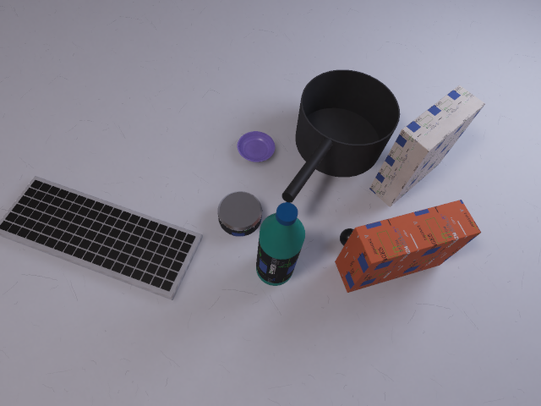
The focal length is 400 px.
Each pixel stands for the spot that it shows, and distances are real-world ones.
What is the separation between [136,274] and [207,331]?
0.161 m

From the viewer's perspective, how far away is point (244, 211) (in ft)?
2.473

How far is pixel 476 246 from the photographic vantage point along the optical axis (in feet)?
2.595

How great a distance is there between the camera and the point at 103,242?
72.7 centimetres

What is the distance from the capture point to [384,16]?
1.122m

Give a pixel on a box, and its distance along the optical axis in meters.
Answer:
[404, 244], 0.613 meters

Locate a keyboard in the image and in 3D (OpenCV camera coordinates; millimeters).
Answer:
(101, 236), at (-309, 61, 730)

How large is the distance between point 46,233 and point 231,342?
38.9 centimetres

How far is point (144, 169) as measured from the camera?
825mm

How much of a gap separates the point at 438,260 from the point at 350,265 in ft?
0.574

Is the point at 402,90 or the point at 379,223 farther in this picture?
the point at 402,90

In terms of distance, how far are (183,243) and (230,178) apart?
174 millimetres

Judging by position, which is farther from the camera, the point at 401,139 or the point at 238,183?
the point at 238,183

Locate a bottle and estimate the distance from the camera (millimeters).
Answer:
[279,244], 578 millimeters

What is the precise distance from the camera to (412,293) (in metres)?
0.735

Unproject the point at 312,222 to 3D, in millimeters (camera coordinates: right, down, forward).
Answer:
(83, 38, 792)

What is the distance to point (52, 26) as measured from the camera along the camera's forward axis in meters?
1.011

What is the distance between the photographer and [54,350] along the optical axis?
2.123 feet

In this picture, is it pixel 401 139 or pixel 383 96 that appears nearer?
pixel 401 139

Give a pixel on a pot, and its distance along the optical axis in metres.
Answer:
(345,120), 0.921 metres

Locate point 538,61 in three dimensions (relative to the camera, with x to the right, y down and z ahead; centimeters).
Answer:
(72.5, -38.2, 107.5)
